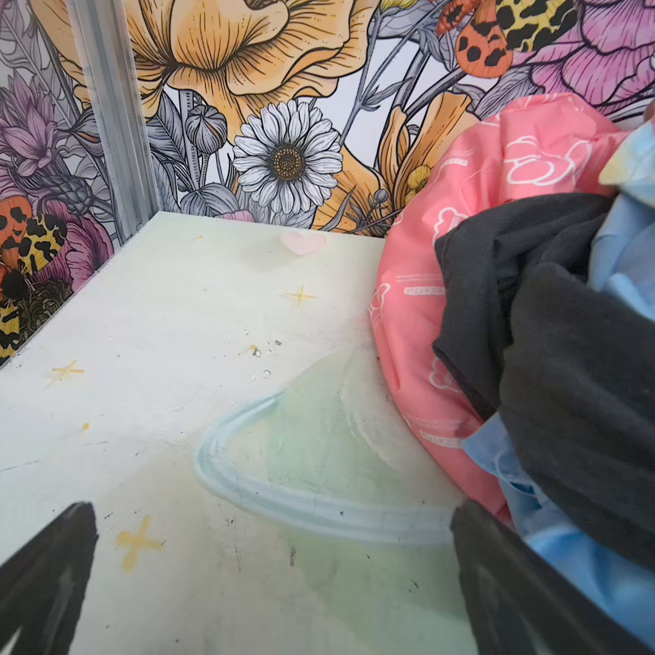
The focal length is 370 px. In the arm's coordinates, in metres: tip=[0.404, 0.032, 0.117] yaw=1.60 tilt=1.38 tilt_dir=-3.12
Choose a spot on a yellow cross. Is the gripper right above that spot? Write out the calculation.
Yellow cross: pixel (137, 542)
Spot straight below the gripper: (269, 647)
Error right in the image ≈ -0.068 m
Error up in the image ≈ 0.040 m
Image right, in the arm's axes = (cos(yaw), sin(yaw)) = (cos(1.60), sin(1.60)) = (-0.029, 1.000)
Image up, in the arm's axes = (-sin(yaw), cos(yaw)) = (-1.000, -0.029)
Move = error right · image right + error up · image up = -0.068 · (-0.029, 1.000) + 0.040 · (-1.000, -0.029) = (-0.038, -0.069) m
Goal = tip + move = (0.404, 0.032) + (-0.038, -0.069) = (0.366, -0.037) m
Distance to move = √((-0.038)² + (-0.069)²) = 0.079 m
Lined up (within 0.02 m)? 0.079 ≥ 0.02, so no
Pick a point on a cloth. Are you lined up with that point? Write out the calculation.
Cloth: pixel (534, 230)
Spot straight below the gripper: (269, 647)
Error right in the image ≈ 0.138 m
Error up in the image ≈ 0.132 m
Image right, in the arm's axes = (cos(yaw), sin(yaw)) = (cos(1.60), sin(1.60)) = (-0.029, 1.000)
Image up, in the arm's axes = (-sin(yaw), cos(yaw)) = (-1.000, -0.029)
Move = error right · image right + error up · image up = 0.138 · (-0.029, 1.000) + 0.132 · (-1.000, -0.029) = (-0.136, 0.134) m
Goal = tip + move = (0.404, 0.032) + (-0.136, 0.134) = (0.268, 0.166) m
Distance to move = √((-0.136)² + 0.134²) = 0.191 m
Lined up (within 0.02 m)? 0.191 ≥ 0.02, so no
